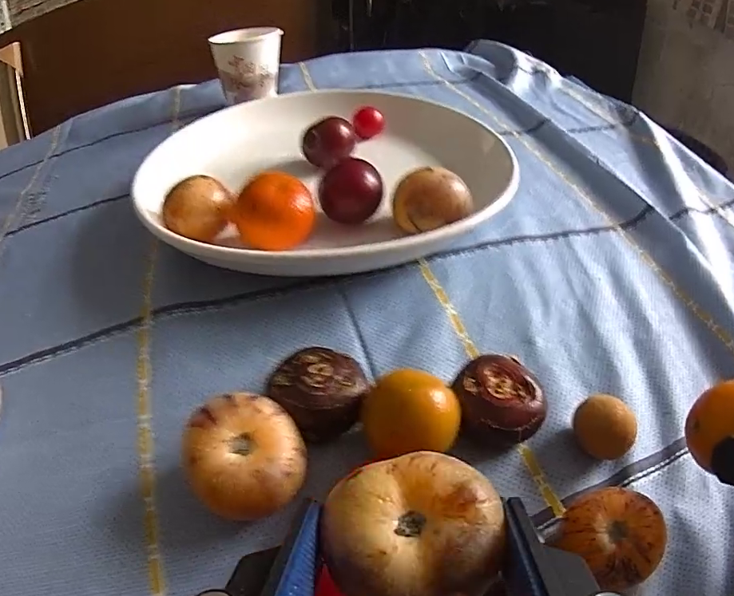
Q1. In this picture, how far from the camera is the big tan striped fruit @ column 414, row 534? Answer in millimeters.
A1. around 99 millimeters

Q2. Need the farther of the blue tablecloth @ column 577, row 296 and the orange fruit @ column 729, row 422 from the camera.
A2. the blue tablecloth

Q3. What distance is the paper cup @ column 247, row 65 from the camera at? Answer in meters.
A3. around 0.446 meters

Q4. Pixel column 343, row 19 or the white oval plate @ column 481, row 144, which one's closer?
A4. the white oval plate @ column 481, row 144

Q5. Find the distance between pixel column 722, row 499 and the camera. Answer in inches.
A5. around 6.5 inches

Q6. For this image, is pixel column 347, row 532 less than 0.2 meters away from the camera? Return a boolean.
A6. true

